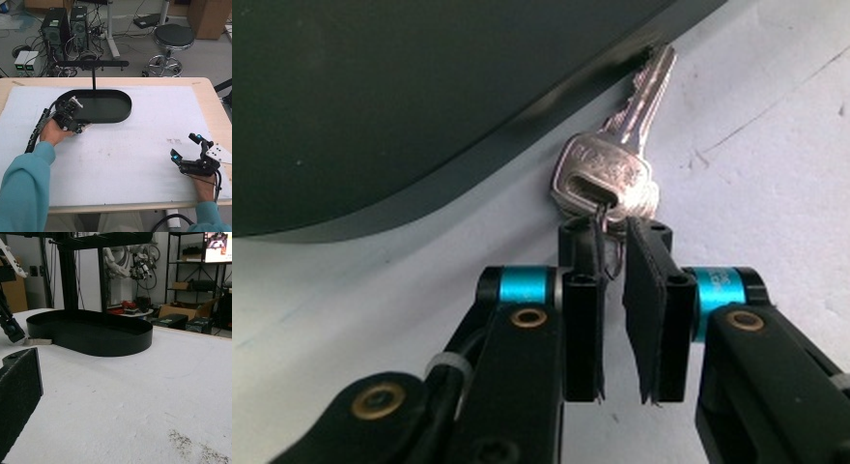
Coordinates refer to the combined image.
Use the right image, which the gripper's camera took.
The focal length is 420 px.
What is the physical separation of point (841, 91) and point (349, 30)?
0.147 metres

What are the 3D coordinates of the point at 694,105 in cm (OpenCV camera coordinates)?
(4.5, -3.7, 12.0)

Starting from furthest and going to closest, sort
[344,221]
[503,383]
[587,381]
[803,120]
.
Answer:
[803,120] > [344,221] > [587,381] > [503,383]

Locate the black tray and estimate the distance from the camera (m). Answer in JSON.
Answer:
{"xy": [354, 107], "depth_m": 0.120}

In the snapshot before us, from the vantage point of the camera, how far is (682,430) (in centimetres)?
11.2

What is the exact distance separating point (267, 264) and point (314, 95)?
48 millimetres

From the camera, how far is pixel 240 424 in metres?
0.113

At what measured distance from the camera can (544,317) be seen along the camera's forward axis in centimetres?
6.7

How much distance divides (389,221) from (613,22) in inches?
3.35

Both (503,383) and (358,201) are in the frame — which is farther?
(358,201)

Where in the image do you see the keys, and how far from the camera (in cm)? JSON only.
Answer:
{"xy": [615, 172], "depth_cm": 9.5}

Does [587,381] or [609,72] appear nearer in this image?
[587,381]

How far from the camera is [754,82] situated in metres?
0.121

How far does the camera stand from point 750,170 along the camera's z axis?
4.67 inches

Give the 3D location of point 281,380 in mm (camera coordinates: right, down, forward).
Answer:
(-68, 39, 114)

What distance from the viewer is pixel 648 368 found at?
0.262 ft

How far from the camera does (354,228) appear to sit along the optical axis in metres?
0.108

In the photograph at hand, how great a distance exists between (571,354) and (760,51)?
0.108 m

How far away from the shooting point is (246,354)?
115mm
